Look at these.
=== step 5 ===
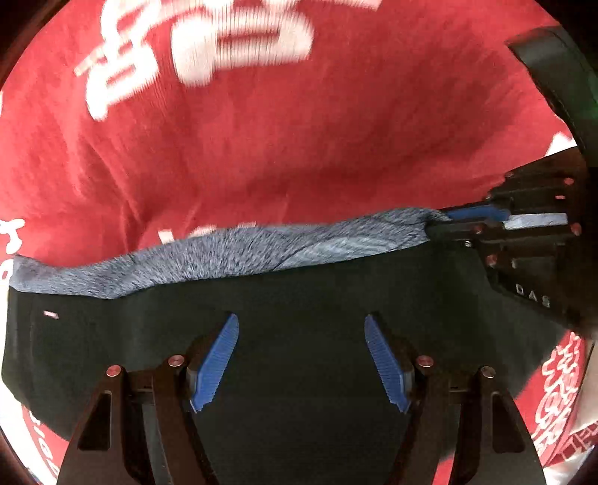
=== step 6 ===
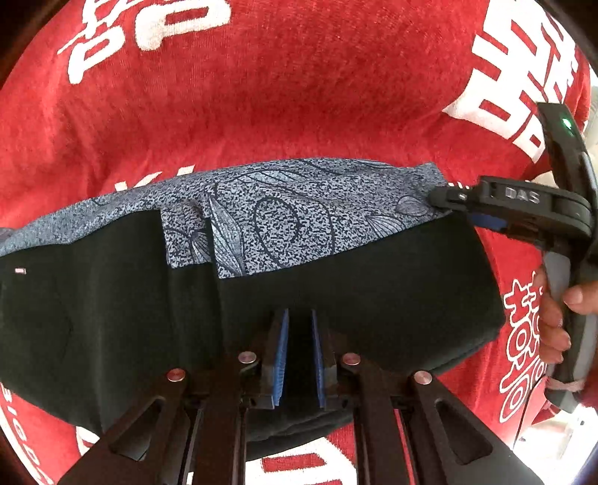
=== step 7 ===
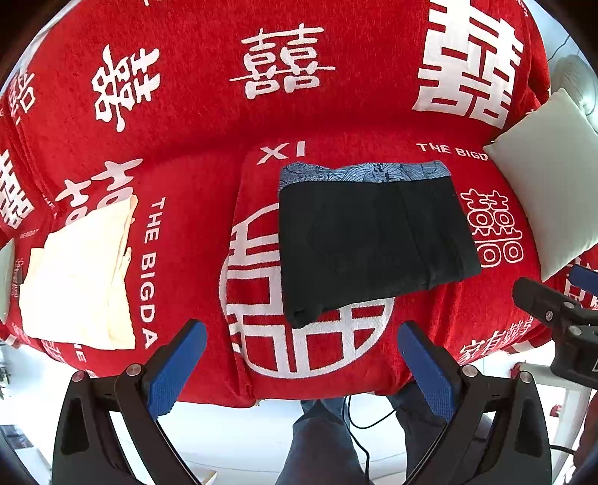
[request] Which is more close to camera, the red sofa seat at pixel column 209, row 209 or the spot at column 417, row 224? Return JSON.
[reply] {"value": "spot at column 417, row 224"}
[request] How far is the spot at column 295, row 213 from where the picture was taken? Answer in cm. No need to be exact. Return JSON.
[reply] {"value_cm": 28}
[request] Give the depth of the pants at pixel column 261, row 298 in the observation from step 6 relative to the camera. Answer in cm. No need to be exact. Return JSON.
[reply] {"value_cm": 13}
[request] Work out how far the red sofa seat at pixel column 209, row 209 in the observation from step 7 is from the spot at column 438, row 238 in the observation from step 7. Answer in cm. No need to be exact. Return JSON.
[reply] {"value_cm": 39}
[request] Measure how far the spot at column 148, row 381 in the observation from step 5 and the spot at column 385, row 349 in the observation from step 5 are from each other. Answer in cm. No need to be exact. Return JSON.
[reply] {"value_cm": 10}
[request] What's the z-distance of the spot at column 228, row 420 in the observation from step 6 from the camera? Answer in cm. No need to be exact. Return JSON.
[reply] {"value_cm": 5}
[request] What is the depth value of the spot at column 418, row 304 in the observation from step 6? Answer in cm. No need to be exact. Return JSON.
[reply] {"value_cm": 14}
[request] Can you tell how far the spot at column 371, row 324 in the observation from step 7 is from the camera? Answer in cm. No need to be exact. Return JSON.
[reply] {"value_cm": 30}
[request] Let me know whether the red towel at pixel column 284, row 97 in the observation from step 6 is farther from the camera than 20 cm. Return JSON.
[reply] {"value": false}
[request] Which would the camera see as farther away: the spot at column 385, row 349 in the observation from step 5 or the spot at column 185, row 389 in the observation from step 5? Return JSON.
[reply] {"value": "spot at column 385, row 349 in the observation from step 5"}
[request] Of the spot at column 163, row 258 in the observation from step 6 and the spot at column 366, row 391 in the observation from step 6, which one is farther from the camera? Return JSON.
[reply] {"value": "spot at column 163, row 258 in the observation from step 6"}
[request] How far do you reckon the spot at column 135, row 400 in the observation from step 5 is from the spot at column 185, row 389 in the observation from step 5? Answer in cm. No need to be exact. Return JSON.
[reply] {"value_cm": 2}
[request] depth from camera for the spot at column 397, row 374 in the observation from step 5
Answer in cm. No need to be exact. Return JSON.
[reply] {"value_cm": 7}
